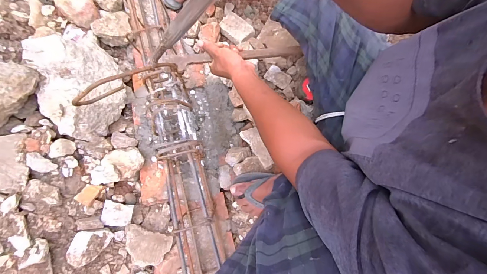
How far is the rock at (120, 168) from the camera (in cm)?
68.2
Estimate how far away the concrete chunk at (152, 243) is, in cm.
63.2
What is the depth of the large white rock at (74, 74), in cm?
64.7
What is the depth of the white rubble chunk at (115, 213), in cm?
64.6
